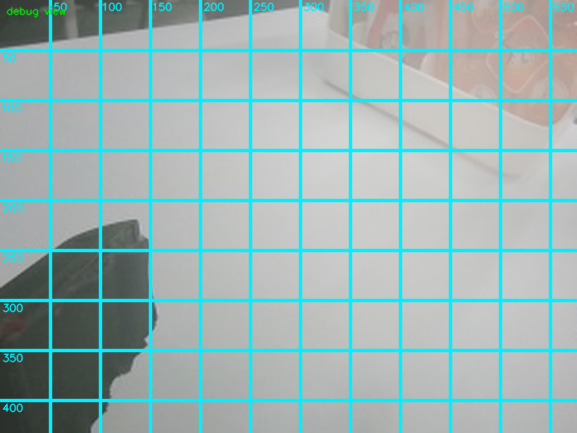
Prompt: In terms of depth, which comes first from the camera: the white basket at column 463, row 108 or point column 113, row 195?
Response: Point column 113, row 195

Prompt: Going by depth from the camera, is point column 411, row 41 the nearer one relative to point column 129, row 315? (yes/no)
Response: No

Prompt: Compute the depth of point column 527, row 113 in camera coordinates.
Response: 0.349 m

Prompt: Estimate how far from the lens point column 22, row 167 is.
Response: 0.272 m

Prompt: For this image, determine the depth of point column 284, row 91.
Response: 0.416 m

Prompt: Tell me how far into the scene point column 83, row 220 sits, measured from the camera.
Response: 0.248 m

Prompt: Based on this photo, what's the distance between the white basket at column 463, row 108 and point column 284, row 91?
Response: 0.157 m

